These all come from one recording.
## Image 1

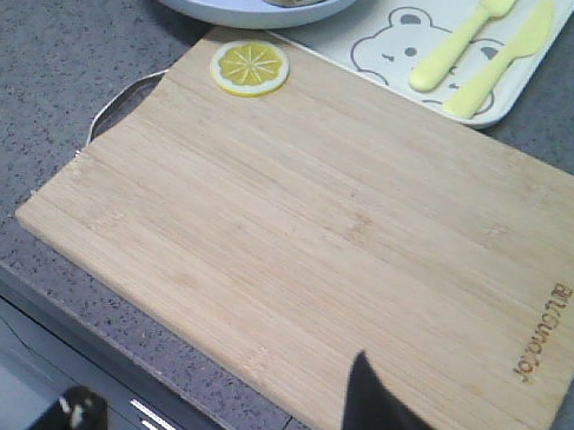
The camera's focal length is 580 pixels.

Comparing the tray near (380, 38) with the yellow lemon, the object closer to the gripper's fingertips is the yellow lemon.
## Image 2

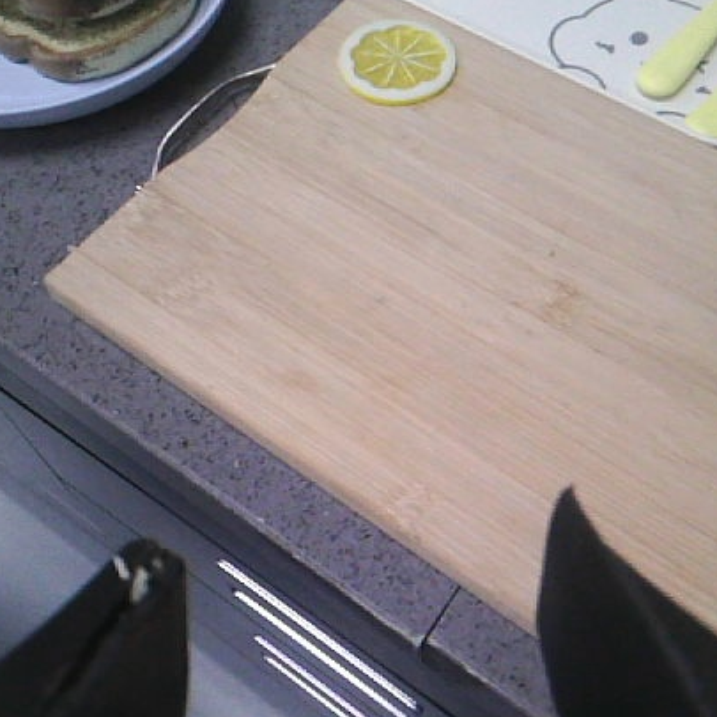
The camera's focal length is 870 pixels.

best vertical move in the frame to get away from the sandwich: down
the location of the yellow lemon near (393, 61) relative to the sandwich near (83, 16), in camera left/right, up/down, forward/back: 152 millimetres to the right, 19 millimetres down and 6 millimetres forward
